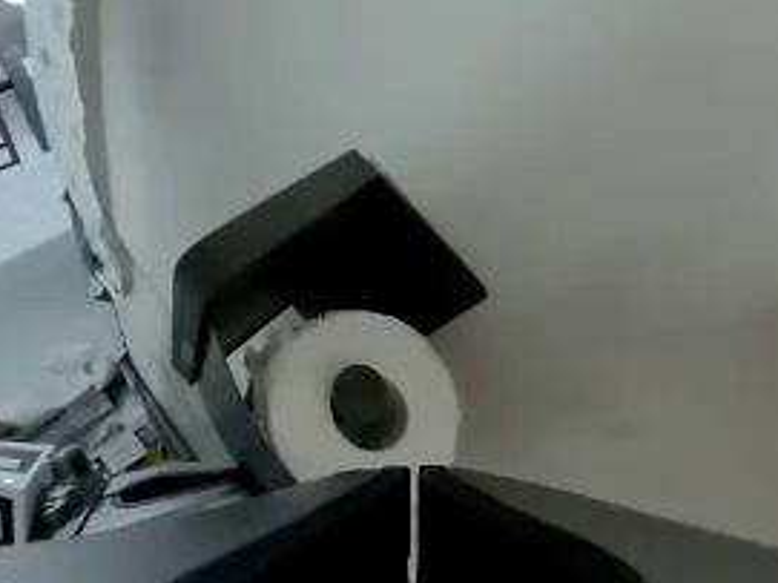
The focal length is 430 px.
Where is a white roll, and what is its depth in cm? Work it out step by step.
Position in the image: (429, 437)
Edge pixels: (260, 402), (451, 382)
Size in pixels = √((451 - 260)² + (402 - 382)²) = 192 px
Real size ≈ 8.9 cm
Depth = focal length × real size / size in pixels = 430 × 8.9 / 192 = 19.9 cm
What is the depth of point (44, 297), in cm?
249.5
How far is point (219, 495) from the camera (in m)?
0.217
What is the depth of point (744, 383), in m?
0.141
